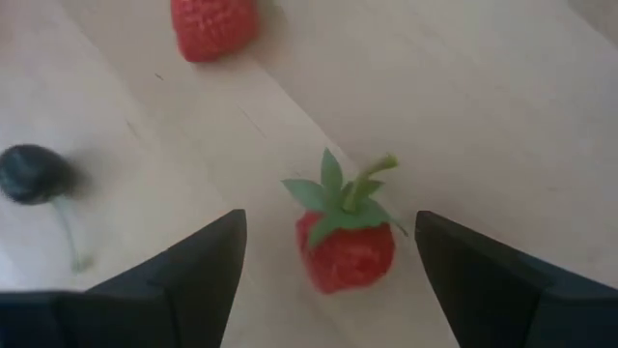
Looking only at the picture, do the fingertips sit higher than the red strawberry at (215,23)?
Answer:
No.
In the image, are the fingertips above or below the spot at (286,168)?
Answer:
In the image, the fingertips are below the spot at (286,168).
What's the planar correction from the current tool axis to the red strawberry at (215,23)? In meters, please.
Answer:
Shift 0.044 meters left and 0.067 meters up.
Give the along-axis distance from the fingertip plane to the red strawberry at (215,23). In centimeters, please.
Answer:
The red strawberry at (215,23) is 2.8 centimeters ahead.
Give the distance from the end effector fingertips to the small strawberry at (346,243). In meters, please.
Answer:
About 0.017 meters.
